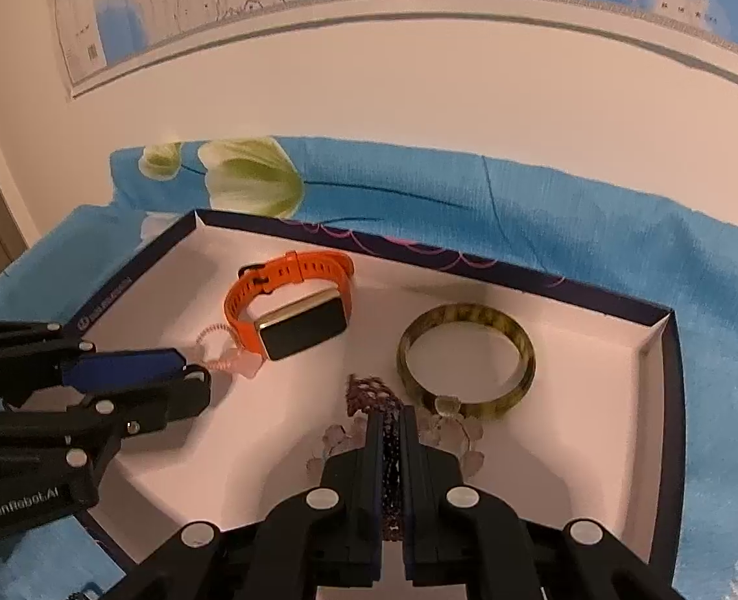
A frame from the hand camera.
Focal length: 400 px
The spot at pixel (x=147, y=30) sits 286 millimeters from the camera.
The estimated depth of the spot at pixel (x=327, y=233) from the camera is 218 millimeters.
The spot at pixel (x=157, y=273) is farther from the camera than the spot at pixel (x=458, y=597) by 137 millimeters.
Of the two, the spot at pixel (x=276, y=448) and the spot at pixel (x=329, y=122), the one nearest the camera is the spot at pixel (x=276, y=448).
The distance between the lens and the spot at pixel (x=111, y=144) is 436 millimeters.
